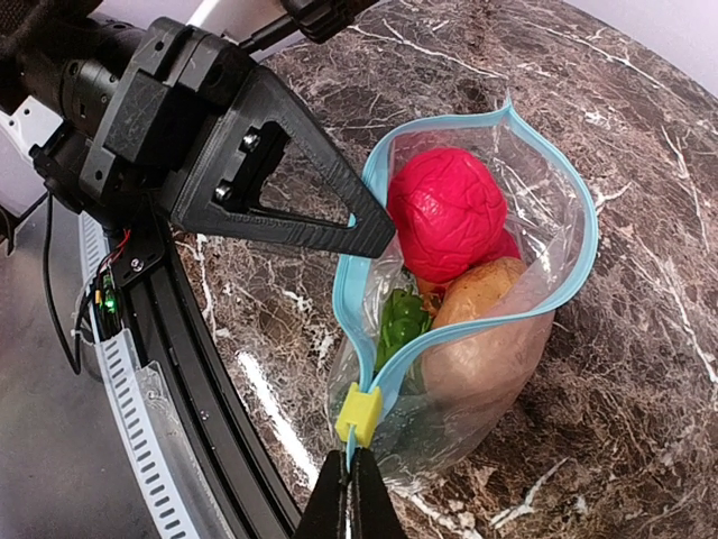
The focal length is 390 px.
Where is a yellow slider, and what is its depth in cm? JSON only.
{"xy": [360, 414], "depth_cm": 9.4}
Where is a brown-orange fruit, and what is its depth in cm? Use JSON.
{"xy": [478, 294], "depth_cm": 16.9}
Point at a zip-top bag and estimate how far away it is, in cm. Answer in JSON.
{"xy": [495, 370], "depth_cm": 15.7}
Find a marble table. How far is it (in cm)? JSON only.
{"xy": [629, 136], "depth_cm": 32.8}
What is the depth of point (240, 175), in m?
0.132
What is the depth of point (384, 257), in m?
0.162
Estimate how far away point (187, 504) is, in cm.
25.3
